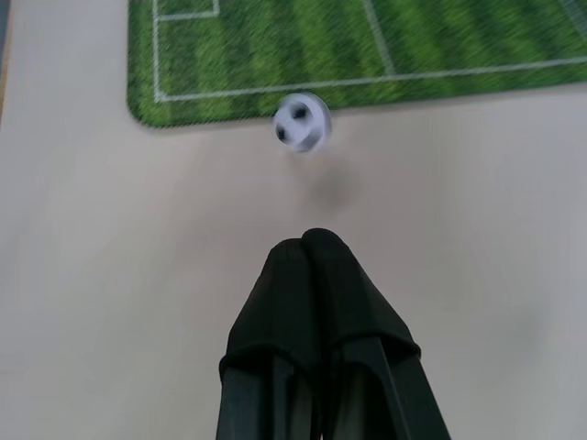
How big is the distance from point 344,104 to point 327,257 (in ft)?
0.337

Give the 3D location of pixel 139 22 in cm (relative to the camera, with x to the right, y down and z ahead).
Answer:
(-7.4, -9.8, 17.8)

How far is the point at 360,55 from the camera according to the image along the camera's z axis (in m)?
0.172

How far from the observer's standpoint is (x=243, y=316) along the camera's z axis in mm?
68

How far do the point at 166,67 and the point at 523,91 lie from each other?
16.7 cm

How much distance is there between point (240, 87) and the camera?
16.4 cm

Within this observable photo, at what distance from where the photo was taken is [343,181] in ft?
0.480

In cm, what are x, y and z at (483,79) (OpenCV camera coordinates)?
(9.2, -6.6, 16.9)

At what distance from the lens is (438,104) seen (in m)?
0.163

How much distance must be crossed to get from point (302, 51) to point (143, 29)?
7.9 centimetres

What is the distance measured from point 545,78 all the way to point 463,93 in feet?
0.138

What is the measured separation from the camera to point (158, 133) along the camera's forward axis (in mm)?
157

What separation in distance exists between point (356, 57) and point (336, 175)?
65 mm

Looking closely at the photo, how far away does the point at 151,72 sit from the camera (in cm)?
16.8

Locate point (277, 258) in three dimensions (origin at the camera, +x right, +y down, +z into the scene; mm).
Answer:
(-2, 9, 82)

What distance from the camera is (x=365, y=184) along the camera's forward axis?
14.6 centimetres

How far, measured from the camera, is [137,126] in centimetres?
15.8

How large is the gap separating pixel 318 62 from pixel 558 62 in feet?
0.381
